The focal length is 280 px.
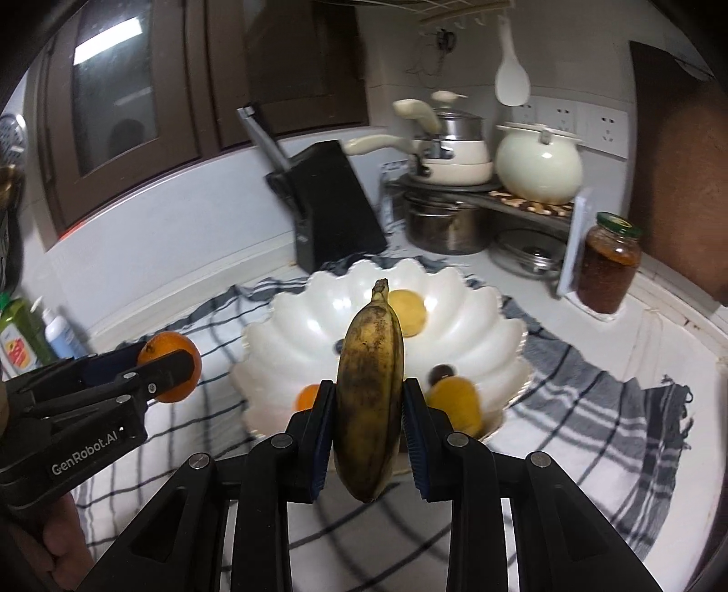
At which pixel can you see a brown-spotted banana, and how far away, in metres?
[370,387], 0.106 metres

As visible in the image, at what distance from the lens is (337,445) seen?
0.098 metres

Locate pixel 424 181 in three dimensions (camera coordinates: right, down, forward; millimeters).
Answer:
(104, -245, 476)

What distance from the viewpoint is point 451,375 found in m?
0.258

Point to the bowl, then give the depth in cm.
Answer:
(492,319), 28.5 cm

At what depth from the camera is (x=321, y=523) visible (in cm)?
17.9

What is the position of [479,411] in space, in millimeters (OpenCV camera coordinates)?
(87, 77, 198)

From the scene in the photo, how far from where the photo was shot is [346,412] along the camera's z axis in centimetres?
10.2

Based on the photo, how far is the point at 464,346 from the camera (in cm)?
30.7

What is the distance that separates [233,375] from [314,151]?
0.357 metres

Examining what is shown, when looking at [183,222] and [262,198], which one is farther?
[262,198]

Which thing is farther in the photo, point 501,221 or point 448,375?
point 501,221

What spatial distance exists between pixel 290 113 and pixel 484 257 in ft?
1.665

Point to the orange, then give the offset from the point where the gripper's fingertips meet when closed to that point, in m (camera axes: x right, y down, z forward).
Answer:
(176, 343), offset (-0.117, -0.018, 0.012)

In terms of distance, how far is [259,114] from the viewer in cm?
31.4

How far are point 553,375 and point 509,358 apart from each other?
8.6 cm

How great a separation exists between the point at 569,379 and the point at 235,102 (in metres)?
0.711

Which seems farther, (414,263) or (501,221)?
(501,221)

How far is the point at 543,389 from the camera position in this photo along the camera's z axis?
25.3 centimetres

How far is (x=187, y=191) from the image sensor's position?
1.276 feet
